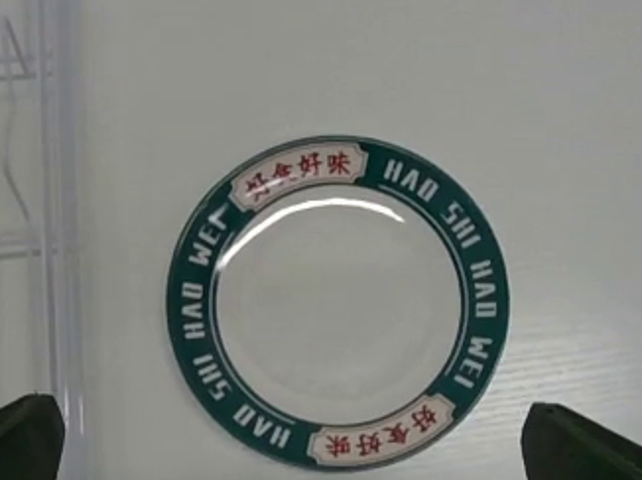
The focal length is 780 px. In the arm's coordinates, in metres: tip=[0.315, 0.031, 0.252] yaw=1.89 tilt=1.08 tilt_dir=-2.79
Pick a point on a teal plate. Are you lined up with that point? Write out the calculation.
Teal plate: at (339, 301)
Where the gripper would land if lowered straight down: (322, 458)
Offset right in the image ≈ 0.012 m
Offset up in the image ≈ 0.084 m
Image right, in the arm's axes = (cos(yaw), sin(yaw)) = (cos(1.89), sin(1.89)) = (-0.314, 0.949)
Image up, in the arm's axes = (-sin(yaw), cos(yaw)) = (-0.949, -0.314)
Move = offset right × image right + offset up × image up = 0.012 × (-0.314, 0.949) + 0.084 × (-0.949, -0.314) = (-0.083, -0.015) m
New position = tip + move = (0.315, 0.031) + (-0.083, -0.015) = (0.232, 0.016) m
Distance to move = √((-0.083)² + (-0.015)²) = 0.084 m
Lined up (within 0.02 m)? 0.084 ≥ 0.02, so no
